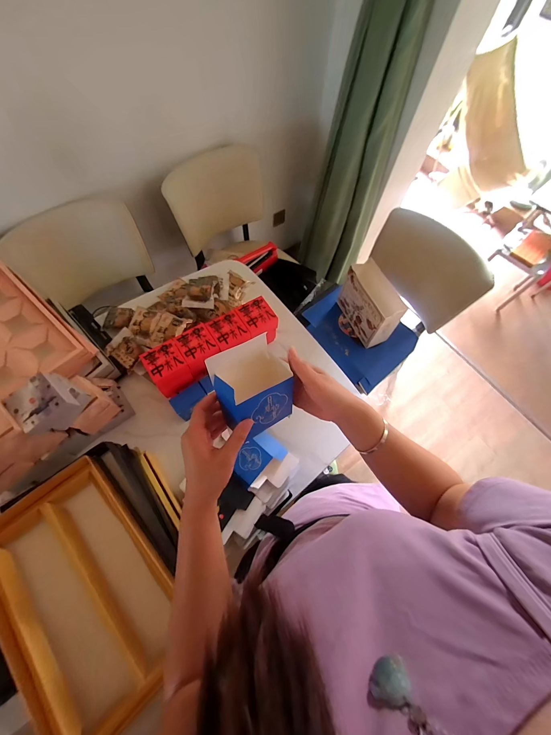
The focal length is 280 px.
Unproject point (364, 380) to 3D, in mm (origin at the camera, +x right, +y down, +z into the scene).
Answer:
(356, 51, 1124)

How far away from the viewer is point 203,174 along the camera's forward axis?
1125 mm

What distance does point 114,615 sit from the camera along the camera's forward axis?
47.9cm

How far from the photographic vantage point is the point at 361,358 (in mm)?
1145

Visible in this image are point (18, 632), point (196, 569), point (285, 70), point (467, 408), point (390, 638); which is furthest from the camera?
point (467, 408)

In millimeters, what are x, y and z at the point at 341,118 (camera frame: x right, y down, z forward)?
(258, -966, 1091)

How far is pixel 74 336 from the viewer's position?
70.8 centimetres

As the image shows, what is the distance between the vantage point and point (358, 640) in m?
0.208

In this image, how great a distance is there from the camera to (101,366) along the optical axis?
2.437 feet

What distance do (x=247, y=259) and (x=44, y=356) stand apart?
2.977 ft

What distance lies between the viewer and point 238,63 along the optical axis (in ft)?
3.741

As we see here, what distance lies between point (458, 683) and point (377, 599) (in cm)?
6.5

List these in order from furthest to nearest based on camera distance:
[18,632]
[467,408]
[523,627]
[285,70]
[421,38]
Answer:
[467,408], [285,70], [421,38], [18,632], [523,627]

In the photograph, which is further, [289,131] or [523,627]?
[289,131]

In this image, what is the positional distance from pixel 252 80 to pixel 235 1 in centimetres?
21.5

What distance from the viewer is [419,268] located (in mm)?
1084

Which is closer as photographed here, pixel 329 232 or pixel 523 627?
pixel 523 627

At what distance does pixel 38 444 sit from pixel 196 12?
1.510 m

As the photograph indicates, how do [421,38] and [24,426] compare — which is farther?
[421,38]

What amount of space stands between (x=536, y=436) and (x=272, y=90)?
6.794ft

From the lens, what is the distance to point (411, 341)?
117.5 centimetres

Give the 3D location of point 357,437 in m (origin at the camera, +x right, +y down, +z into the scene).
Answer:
(0.120, 0.103, 0.414)

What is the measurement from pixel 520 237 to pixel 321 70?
4.748ft
